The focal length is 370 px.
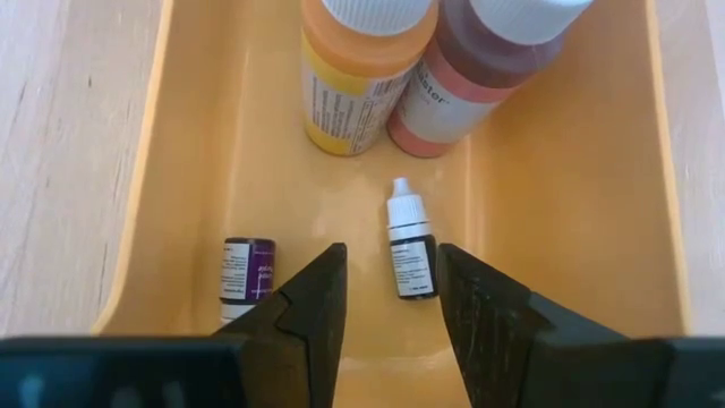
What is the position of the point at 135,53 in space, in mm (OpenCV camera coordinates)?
(-94, -63, 151)

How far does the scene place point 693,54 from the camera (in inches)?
7.51

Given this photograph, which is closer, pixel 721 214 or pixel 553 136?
pixel 553 136

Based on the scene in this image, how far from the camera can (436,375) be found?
14.5 cm

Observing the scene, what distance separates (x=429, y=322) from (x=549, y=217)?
2.45 inches

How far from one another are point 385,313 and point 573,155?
0.300 ft

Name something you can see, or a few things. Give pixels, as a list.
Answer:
- yellow tray (181, 170)

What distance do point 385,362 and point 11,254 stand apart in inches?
5.66

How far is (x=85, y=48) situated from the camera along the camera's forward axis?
149 mm

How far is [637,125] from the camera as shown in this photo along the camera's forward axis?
0.363 feet

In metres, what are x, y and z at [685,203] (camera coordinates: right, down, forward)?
(0.157, -0.001, 0.174)

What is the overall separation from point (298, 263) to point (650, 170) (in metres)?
0.121

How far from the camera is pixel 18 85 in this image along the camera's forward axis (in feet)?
0.468

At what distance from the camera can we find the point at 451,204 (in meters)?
0.158

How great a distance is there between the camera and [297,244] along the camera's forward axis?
14.6 centimetres

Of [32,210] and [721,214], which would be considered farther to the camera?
[721,214]

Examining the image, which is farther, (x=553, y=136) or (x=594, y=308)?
(x=553, y=136)

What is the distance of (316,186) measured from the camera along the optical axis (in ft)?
0.495
